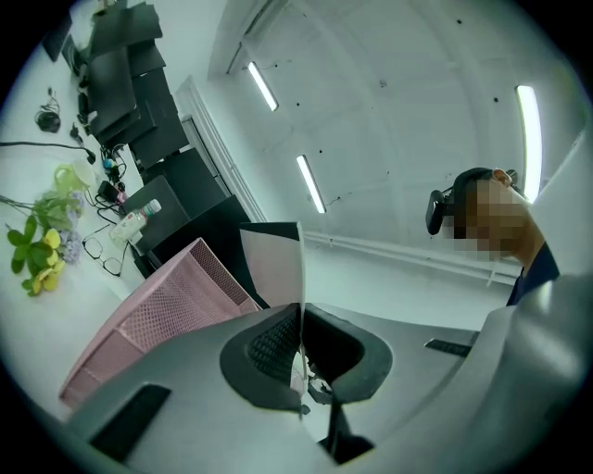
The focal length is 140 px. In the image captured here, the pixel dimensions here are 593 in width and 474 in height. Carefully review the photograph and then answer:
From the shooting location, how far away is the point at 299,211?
3863 mm

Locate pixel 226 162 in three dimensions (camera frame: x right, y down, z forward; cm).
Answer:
(-149.4, -156.7, 258.7)

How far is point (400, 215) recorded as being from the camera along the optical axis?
2.02 meters

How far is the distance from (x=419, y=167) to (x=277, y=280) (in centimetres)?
230.3

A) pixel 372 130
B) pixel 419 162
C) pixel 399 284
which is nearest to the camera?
pixel 419 162

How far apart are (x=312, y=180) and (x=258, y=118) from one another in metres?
2.21

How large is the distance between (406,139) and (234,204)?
2183 millimetres

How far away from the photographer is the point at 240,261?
452mm

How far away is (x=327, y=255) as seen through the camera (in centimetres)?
310.7

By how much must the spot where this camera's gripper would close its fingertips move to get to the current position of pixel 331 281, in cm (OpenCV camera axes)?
(63.1, 80.5, 239.3)

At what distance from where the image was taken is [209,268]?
32.8 cm

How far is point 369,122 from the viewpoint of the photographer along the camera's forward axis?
152.6 cm

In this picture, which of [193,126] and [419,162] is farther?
[193,126]

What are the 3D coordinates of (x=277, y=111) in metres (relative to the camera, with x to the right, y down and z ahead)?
(-0.410, -2.630, 2.355)

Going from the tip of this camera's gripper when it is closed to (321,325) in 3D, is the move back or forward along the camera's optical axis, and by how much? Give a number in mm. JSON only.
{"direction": "back", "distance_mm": 31}

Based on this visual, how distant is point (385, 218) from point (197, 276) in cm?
272.8

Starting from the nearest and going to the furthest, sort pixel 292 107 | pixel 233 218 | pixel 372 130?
pixel 233 218 → pixel 372 130 → pixel 292 107

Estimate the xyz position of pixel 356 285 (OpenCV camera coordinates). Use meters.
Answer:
(1.012, 0.849, 2.215)

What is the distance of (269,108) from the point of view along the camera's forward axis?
2403mm

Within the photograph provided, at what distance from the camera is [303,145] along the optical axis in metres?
2.58

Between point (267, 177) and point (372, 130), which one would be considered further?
point (267, 177)

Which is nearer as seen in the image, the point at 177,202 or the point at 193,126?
the point at 177,202

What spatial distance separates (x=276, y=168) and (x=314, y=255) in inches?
93.65

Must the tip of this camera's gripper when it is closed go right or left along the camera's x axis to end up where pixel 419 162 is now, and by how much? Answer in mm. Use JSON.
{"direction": "right", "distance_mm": 1609}

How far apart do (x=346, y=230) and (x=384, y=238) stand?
0.91 metres

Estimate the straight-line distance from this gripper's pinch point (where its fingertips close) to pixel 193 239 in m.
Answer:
0.40

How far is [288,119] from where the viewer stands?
2.37 metres
